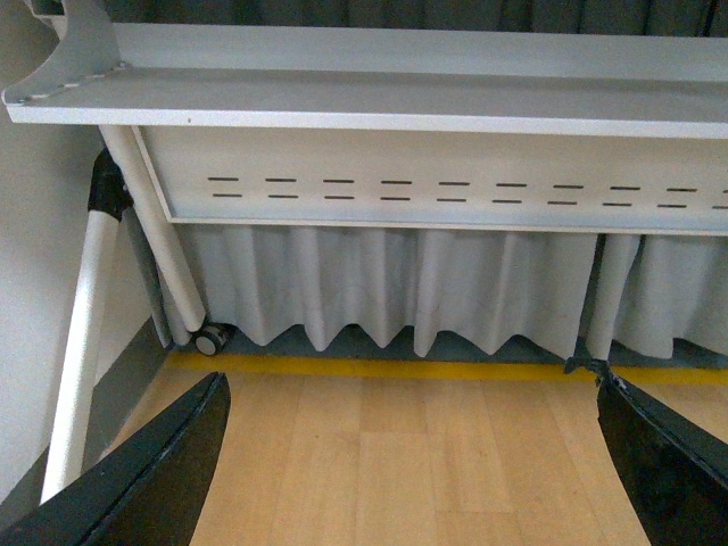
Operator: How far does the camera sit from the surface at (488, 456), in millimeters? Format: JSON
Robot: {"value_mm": 754}
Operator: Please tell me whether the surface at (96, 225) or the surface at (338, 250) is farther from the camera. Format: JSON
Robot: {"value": "surface at (338, 250)"}
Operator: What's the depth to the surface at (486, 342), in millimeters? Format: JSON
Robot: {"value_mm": 900}
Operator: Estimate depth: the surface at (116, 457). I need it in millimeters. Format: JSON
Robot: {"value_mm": 71}
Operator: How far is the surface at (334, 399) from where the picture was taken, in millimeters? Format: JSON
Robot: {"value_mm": 839}
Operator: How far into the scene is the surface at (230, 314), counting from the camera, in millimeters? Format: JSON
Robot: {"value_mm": 919}
